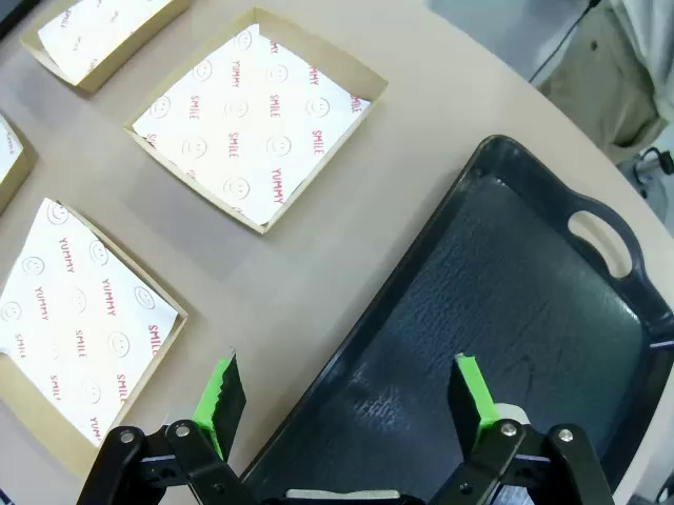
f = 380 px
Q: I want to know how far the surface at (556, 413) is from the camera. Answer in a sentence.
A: The surface at (556, 413) has a depth from the camera of 25.7 centimetres.
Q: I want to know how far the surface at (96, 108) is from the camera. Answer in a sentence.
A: The surface at (96, 108) has a depth from the camera of 25.4 centimetres.
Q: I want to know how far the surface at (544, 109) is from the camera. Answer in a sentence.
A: The surface at (544, 109) has a depth from the camera of 31.2 centimetres.
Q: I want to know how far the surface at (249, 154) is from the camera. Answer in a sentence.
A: The surface at (249, 154) has a depth from the camera of 26.2 centimetres.
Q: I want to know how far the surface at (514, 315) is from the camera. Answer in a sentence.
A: The surface at (514, 315) has a depth from the camera of 26.4 centimetres.
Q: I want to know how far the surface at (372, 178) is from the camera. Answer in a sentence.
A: The surface at (372, 178) has a depth from the camera of 27.3 centimetres.
